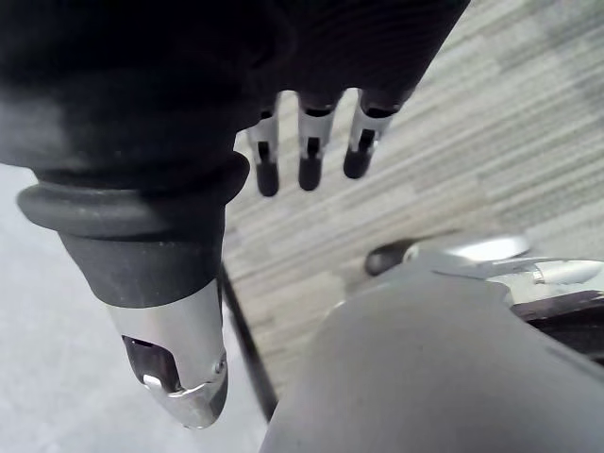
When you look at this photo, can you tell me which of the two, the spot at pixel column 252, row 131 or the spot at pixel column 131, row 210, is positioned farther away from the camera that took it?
The spot at pixel column 252, row 131.
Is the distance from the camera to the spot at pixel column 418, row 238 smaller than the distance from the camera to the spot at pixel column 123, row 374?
No.
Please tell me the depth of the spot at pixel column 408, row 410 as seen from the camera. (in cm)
About 15.2 cm.
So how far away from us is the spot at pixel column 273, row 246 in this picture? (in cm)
About 63.8 cm.
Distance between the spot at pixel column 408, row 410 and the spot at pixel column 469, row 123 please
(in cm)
About 54.2 cm.
